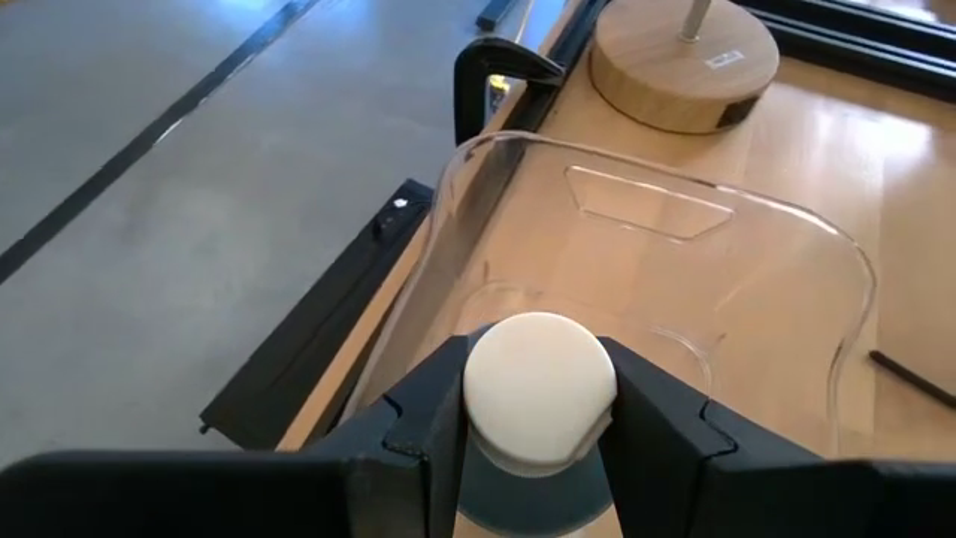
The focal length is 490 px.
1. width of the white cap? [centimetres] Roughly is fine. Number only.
3
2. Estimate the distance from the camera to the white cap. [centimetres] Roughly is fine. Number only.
9
